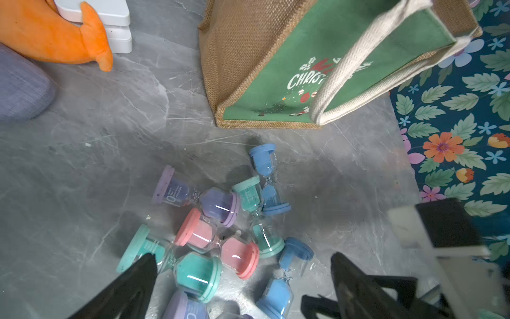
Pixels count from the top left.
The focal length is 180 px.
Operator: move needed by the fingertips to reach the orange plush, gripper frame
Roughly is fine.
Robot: 0.20 metres left / 0.11 metres up / 0.14 metres forward
